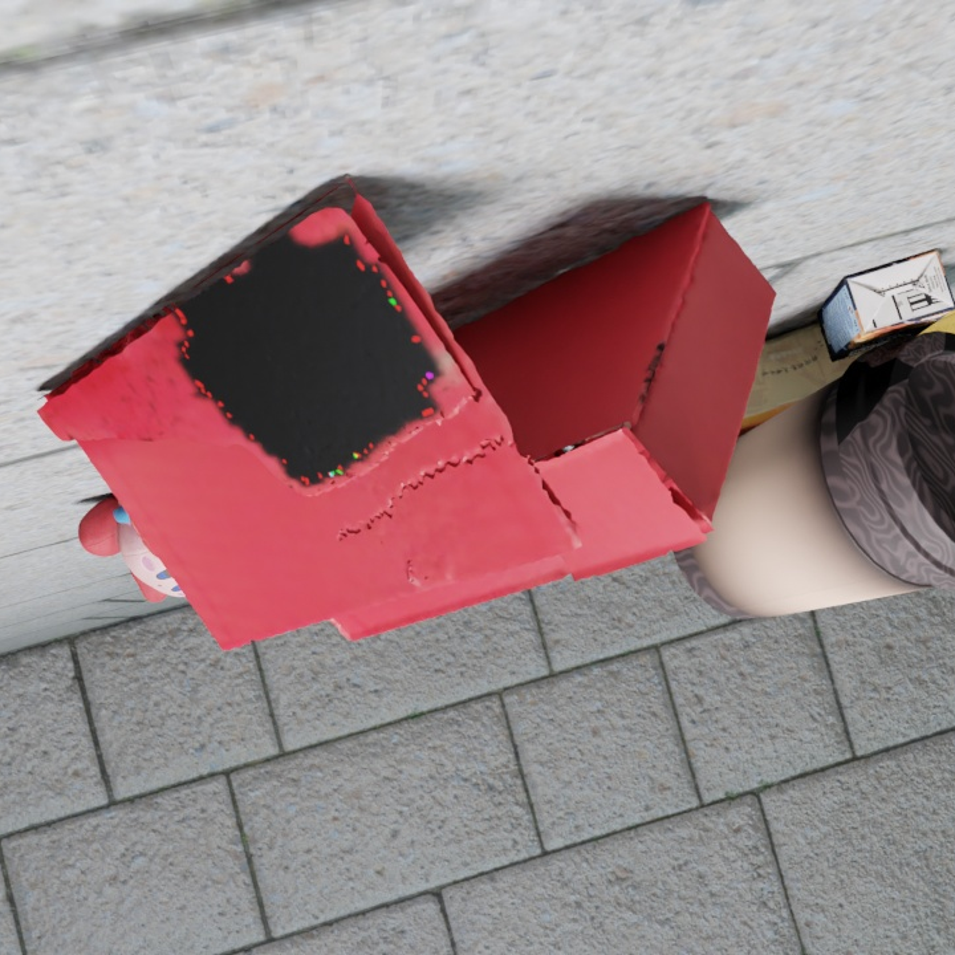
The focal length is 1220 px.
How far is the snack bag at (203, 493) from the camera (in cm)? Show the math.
Edges: (103, 512), (312, 512)
True size ≈ 11.4 cm
Size in the image = 312 − 103 = 209 px
Depth = focal length × true size ÷ size in the image = 1220 × 11.4 ÷ 209 = 66.5 cm
